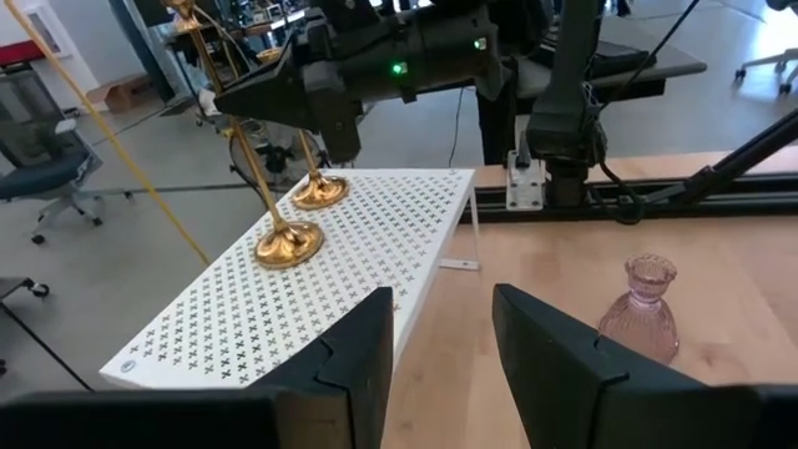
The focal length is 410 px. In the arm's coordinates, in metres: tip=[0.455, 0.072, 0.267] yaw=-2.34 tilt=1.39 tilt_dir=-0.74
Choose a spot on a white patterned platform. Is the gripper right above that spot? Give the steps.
White patterned platform: at (251, 312)
Going straight down, the gripper lands: below the image
Gap right in the image: about -0.154 m
Gap up in the image: about 0.155 m
Image right, in the arm's axes = (cos(yaw), sin(yaw)) = (cos(-2.34), sin(-2.34)) = (-0.696, -0.718)
Image up, in the arm's axes = (-sin(yaw), cos(yaw)) = (0.718, -0.696)
Move = gap right * image right + gap up * image up = -0.154 * (-0.696, -0.718) + 0.155 * (0.718, -0.696) = (0.218, 0.003) m
New position = tip + move = (0.455, 0.072) + (0.218, 0.003) = (0.673, 0.075) m
Length of the move = sqrt(0.218^2 + 0.003^2) = 0.218 m
Lined up (within 0.02 m)? 0.218 >= 0.02, so no
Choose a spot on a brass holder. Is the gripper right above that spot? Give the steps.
Brass holder: at (326, 188)
Going straight down, the gripper lands: below the image
Gap right in the image: about -0.116 m
Gap up in the image: about 0.329 m
Image right, in the arm's axes = (cos(yaw), sin(yaw)) = (cos(-2.34), sin(-2.34)) = (-0.696, -0.718)
Image up, in the arm's axes = (-sin(yaw), cos(yaw)) = (0.718, -0.696)
Move = gap right * image right + gap up * image up = -0.116 * (-0.696, -0.718) + 0.329 * (0.718, -0.696) = (0.317, -0.146) m
New position = tip + move = (0.455, 0.072) + (0.317, -0.146) = (0.772, -0.074) m
Length of the move = sqrt(0.317^2 + (-0.146)^2) = 0.349 m
Lined up (within 0.02 m)? 0.349 >= 0.02, so no
